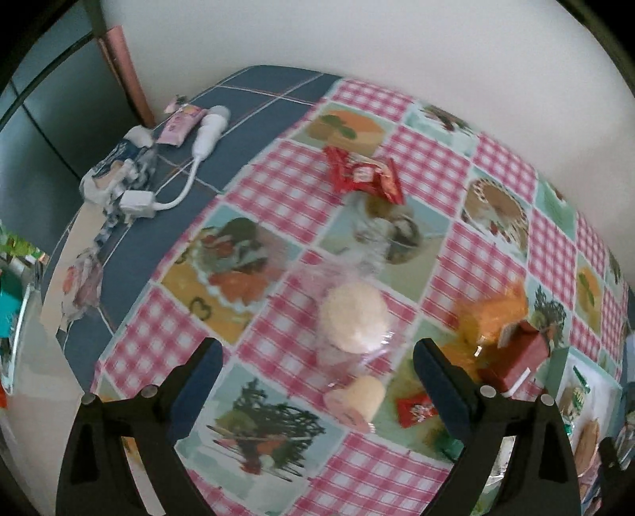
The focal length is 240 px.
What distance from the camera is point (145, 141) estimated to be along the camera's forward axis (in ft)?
0.902

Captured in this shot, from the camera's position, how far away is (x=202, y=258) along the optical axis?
238mm

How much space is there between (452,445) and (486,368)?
0.081 metres

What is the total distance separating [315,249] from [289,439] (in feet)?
0.588

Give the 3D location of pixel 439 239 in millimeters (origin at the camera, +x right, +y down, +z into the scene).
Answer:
(134, -36, 241)

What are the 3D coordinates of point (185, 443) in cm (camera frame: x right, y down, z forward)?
(-12.4, 16.1, 16.4)

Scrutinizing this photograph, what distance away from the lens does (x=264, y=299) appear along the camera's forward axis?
22.1cm

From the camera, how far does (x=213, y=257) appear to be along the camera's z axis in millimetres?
237

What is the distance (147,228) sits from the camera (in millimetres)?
255

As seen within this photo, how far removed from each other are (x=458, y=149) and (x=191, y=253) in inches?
15.29

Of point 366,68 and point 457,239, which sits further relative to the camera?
point 366,68

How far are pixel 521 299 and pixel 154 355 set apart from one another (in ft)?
1.218

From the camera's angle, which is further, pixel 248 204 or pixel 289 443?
pixel 248 204

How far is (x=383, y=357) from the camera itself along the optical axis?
0.654 ft

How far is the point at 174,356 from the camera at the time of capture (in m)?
0.200

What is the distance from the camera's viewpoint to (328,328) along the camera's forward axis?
0.584ft

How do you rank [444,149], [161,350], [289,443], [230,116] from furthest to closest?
[230,116] > [444,149] > [161,350] > [289,443]

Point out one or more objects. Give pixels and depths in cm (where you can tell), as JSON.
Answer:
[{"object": "crumpled wrapper", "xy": [115, 175]}, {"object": "orange packet", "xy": [496, 314], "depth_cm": 16.9}, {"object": "red packet", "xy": [363, 175], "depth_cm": 22.5}, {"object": "pink sachet", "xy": [181, 123], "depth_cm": 29.6}, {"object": "small roll", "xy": [357, 397], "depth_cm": 15.7}]
